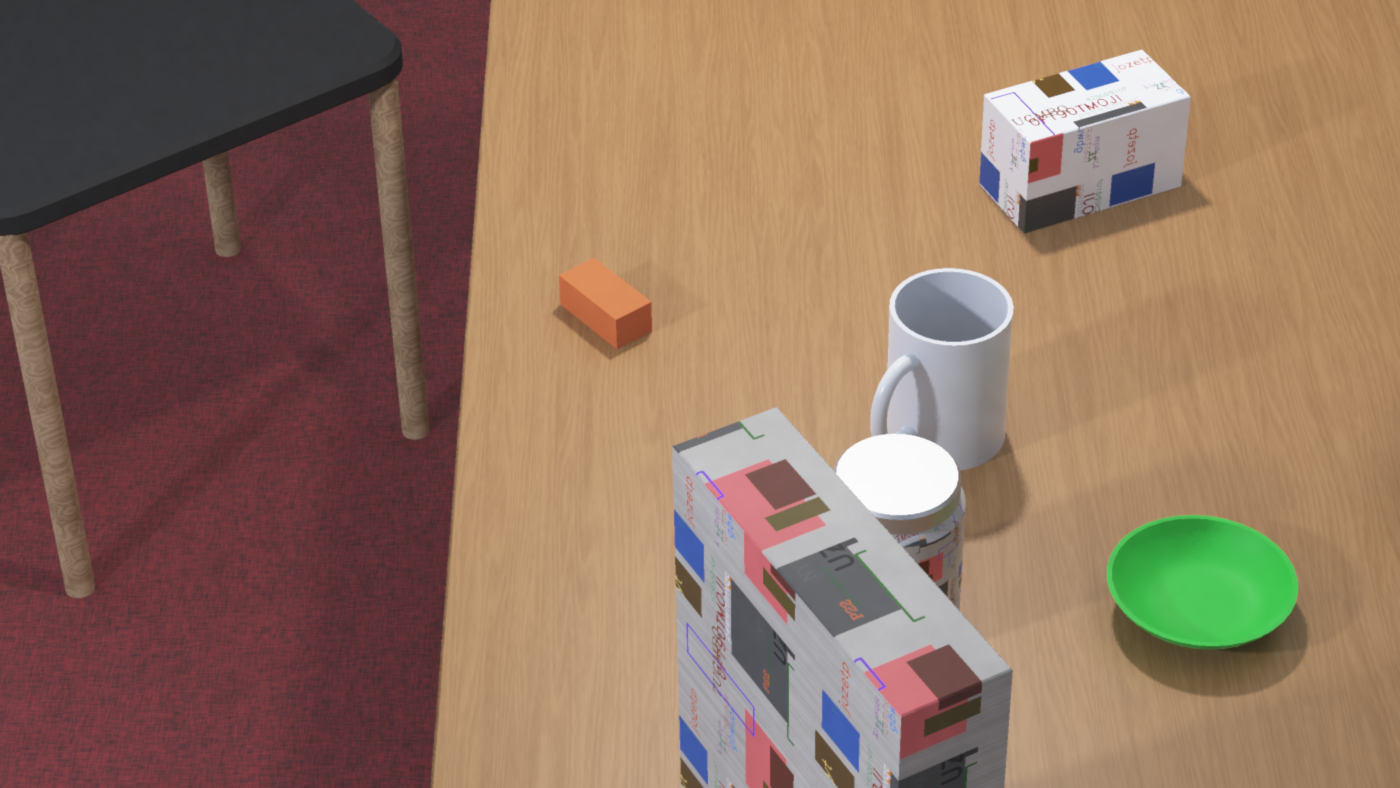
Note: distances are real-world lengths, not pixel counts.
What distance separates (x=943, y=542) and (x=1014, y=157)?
16.67 inches

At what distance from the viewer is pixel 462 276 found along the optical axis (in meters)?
3.326

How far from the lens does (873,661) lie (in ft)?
4.334

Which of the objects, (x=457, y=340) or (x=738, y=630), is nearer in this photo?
(x=738, y=630)

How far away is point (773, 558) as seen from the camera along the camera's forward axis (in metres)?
1.371

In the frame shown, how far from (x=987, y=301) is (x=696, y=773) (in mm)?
455

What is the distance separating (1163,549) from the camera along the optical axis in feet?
5.992

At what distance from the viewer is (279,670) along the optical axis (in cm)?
287.4

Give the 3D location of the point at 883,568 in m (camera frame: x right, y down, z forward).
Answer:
(0.081, 0.077, 1.365)

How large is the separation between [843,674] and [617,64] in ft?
3.219

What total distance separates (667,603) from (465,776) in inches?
6.89

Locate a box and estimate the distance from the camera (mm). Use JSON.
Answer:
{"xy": [1083, 140], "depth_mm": 2051}

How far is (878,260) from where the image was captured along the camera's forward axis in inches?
81.12

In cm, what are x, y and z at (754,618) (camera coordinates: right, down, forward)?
(2.5, 10.2, 141.0)

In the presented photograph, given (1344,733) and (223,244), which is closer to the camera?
(1344,733)

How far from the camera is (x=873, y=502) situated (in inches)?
67.24

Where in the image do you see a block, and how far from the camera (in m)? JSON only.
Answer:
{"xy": [605, 303], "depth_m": 1.990}

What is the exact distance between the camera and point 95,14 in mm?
2889
